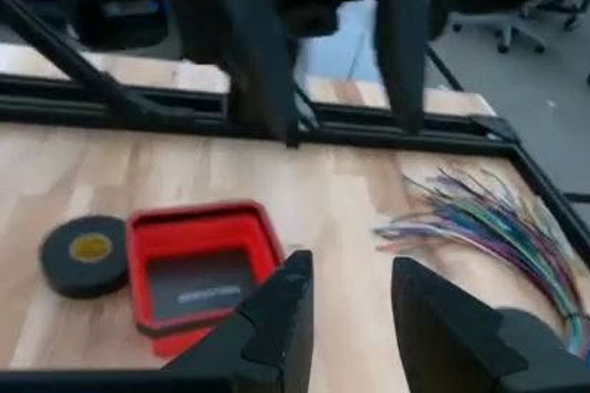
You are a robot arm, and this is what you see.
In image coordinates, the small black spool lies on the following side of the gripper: left.
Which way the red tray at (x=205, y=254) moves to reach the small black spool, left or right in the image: left.
